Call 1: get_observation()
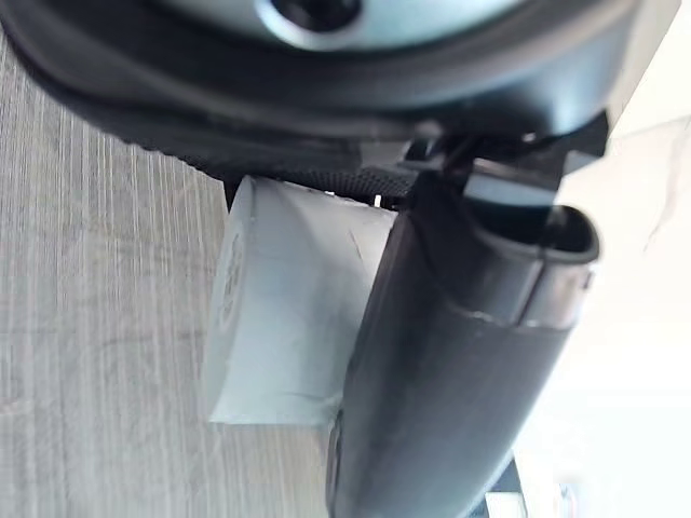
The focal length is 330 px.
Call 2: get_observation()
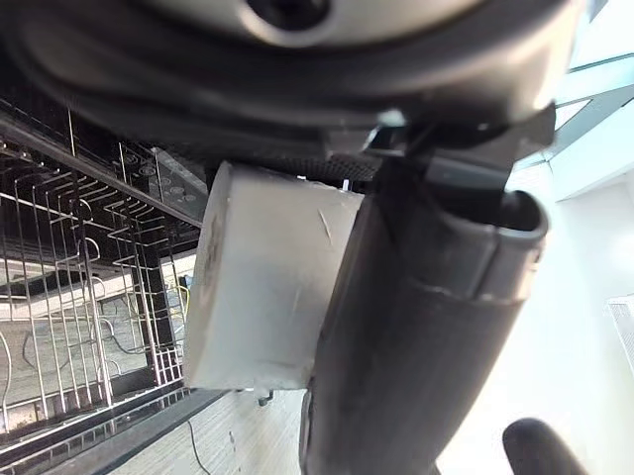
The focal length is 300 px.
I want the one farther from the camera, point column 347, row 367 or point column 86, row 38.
Point column 347, row 367 is further.

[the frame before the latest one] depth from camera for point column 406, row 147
51 mm or so.

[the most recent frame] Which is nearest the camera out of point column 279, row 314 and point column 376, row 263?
I'd say point column 376, row 263.

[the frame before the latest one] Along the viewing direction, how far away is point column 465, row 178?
Close to 52 mm.

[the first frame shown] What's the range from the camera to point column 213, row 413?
Roughly 106 mm from the viewpoint.

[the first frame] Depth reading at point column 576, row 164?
50 mm from the camera.

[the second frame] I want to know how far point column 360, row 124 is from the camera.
Around 53 mm.

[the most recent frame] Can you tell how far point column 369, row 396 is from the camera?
Around 65 mm.

